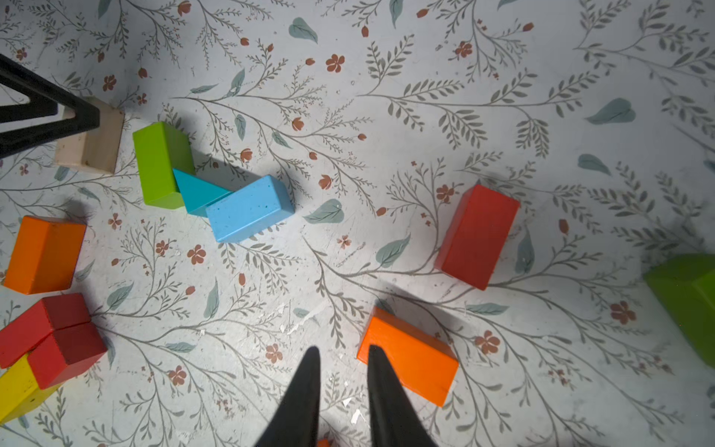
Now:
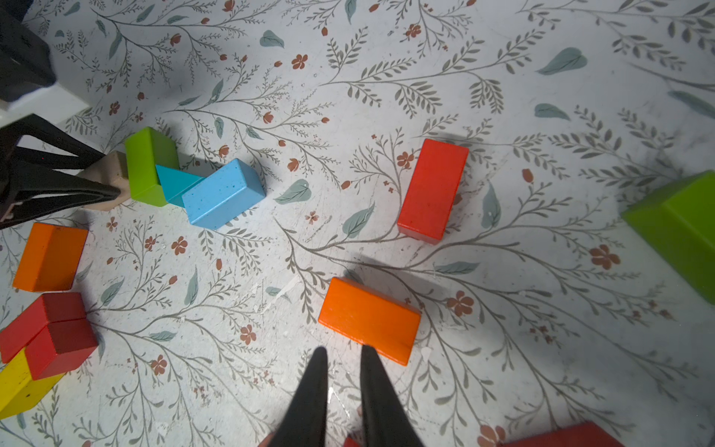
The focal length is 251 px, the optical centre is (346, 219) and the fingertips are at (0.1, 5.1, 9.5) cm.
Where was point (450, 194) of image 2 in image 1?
[498, 245]
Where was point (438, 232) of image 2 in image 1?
[482, 282]
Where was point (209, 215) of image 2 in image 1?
[237, 234]
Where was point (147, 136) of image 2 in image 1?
[160, 134]
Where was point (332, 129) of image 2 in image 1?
[369, 148]
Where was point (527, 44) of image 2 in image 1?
[579, 87]
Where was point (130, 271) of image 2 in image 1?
[140, 276]
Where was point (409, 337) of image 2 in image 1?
[446, 382]
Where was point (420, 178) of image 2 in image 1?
[467, 224]
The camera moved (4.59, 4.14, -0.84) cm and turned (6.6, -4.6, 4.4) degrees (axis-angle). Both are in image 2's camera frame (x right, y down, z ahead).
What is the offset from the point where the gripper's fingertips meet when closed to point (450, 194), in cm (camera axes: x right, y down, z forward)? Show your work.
Match in image 1: (498, 245)
Lens distortion: small
Corrected for the turn = (498, 245) rotated by (-6.6, 4.6, -4.4) degrees = (533, 263)
Parallax in x = 533 - 450 = 83 px
Pixels from centre = 533 - 346 = 187 px
Depth = (focal length × move right - pixels from centre × move ahead) / parallax = (251 × 4.59 - 187 × (-0.84)) / 83 = (1152.09 - (-157.08)) / 83 = 1309.17 / 83 = 15.8 cm
Right of the camera ≈ 6.6 cm
Down from the camera ≈ -1.4 cm
From the fingertips = (right, down, depth) - fingertips = (6.6, -1.4, 15.8) - (0.1, 5.1, 9.5) = (6.5, -6.5, 6.3) cm
Is that point where the fingertips would close? no
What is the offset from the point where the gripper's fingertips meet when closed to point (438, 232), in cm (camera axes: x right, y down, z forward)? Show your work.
Match in image 1: (482, 282)
Lens distortion: small
Corrected for the turn = (482, 282) rotated by (-6.6, 4.6, -4.4) degrees = (521, 305)
Parallax in x = 521 - 438 = 83 px
Pixels from centre = 521 - 346 = 175 px
Depth = (focal length × move right - pixels from centre × move ahead) / parallax = (251 × 4.59 - 175 × (-0.84)) / 83 = (1152.09 - (-147)) / 83 = 1299.09 / 83 = 15.7 cm
Right of the camera = (x - centre x) × depth / focal length = (438 - 346) × 15.7 / 251 = 5.8 cm
Down from the camera = (y - centre y) × depth / focal length = (232 - 219) × 15.7 / 251 = 0.8 cm
From the fingertips = (right, down, depth) - fingertips = (5.8, 0.8, 15.7) - (0.1, 5.1, 9.5) = (5.7, -4.3, 6.2) cm
Is that point where the fingertips would close? no
